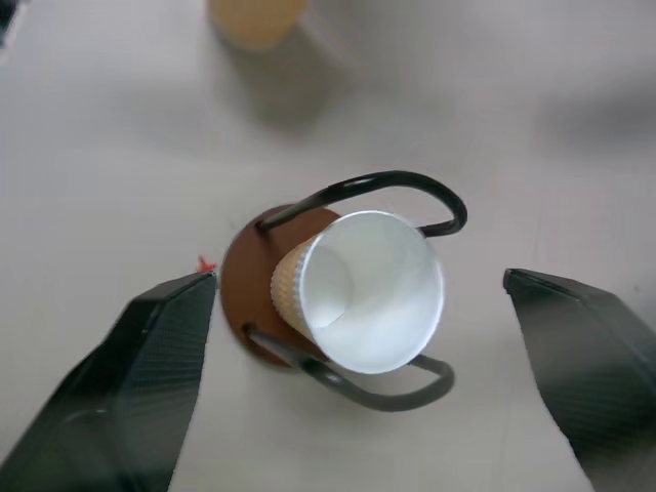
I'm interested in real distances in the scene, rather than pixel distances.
Straight-line distance, the spot at pixel (122, 321) to the spot at pixel (202, 297)? -> 2.3 cm
Straight-line distance, the spot at pixel (349, 54) to the spot at pixel (240, 279)? -> 18.1 cm
Straight-line distance, the spot at pixel (557, 398) to the spot at pixel (520, 283)? -> 2.6 cm
Tell me which of the spot at pixel (122, 321) and the spot at pixel (349, 54) is more distant from the lens. -> the spot at pixel (349, 54)
